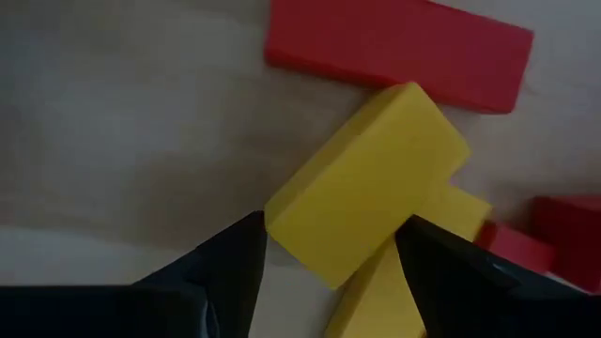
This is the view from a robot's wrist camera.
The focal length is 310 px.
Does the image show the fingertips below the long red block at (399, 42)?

Yes.

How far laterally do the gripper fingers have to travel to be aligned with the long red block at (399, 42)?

Best guess: 2.1 cm to the right.

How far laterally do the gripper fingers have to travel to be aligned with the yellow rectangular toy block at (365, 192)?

Best guess: 0.7 cm to the right.

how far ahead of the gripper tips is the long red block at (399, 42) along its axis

That'd be 1.0 cm.

